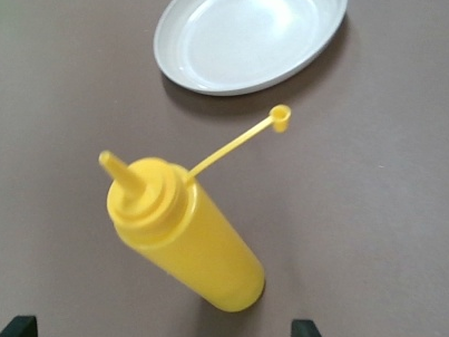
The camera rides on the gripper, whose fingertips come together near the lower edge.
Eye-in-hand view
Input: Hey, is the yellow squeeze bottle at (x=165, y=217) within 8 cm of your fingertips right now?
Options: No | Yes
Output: Yes
